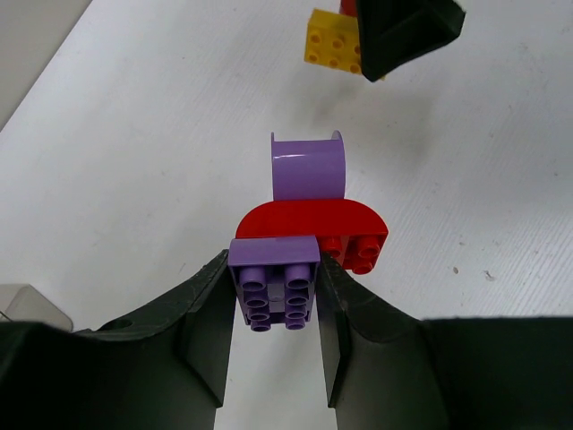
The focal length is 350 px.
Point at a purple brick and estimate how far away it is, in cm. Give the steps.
Location: (309, 167)
Edge pixels: (272, 167), (345, 164)
Apparent span = √((345 - 272)² + (167 - 164)²) = 73 px
Physical span ≈ 3.1 cm
Distance = focal length × physical span / apparent span = 350 × 3.1 / 73 = 14.9 cm
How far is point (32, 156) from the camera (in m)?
0.380
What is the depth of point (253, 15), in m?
0.370
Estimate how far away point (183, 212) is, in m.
0.347
